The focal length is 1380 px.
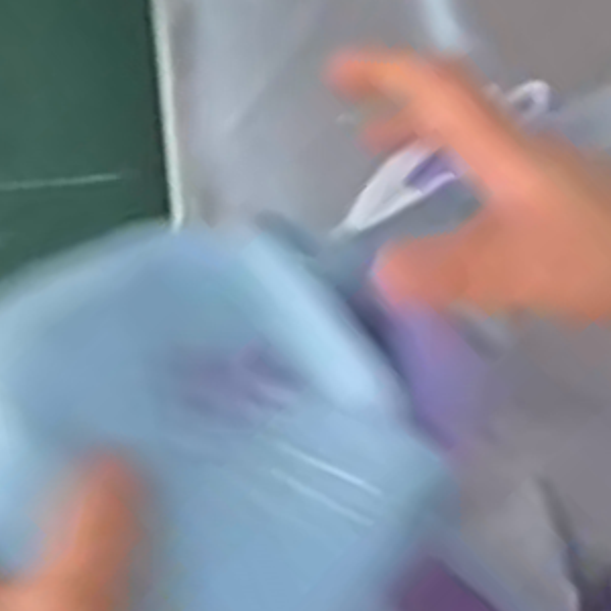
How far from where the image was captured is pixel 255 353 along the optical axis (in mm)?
426

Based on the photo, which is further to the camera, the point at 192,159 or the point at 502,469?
the point at 192,159

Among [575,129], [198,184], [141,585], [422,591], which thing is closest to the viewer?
[141,585]

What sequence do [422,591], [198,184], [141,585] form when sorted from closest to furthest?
[141,585], [422,591], [198,184]

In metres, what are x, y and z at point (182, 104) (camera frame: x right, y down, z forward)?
(-0.069, -0.113, 0.781)

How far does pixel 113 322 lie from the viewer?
0.42 metres

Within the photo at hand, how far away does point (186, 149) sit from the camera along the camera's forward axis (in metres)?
0.77

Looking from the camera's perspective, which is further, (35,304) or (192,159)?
(192,159)

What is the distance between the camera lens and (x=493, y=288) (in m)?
0.42

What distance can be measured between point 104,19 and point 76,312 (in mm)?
444

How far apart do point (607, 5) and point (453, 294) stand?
0.43m

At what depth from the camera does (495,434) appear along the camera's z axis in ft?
2.18

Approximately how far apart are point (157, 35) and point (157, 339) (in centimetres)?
41.9

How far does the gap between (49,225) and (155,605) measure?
0.41 metres

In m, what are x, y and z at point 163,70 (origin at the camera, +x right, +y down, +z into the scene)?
(-0.081, -0.135, 0.794)

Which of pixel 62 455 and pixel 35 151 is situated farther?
pixel 35 151

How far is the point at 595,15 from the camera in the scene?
801mm

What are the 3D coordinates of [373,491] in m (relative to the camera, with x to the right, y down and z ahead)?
(0.020, 0.056, 0.413)

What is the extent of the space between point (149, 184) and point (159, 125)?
3.6 cm

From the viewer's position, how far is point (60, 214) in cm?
78.3

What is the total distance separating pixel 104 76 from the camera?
2.663ft

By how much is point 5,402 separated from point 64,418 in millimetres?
18

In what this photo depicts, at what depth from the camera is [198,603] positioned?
406 millimetres
